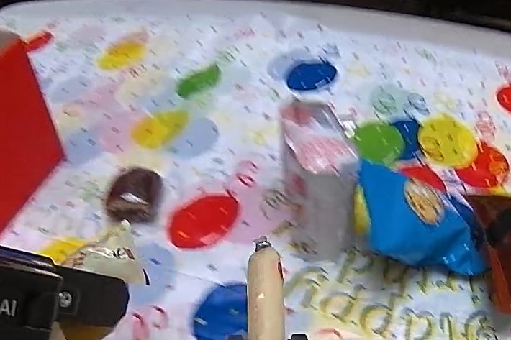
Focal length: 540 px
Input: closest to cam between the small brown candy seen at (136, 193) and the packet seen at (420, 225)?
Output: packet
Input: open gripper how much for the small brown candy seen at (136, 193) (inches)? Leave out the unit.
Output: 1.3
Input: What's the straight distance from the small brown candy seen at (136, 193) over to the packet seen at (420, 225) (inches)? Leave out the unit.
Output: 6.7
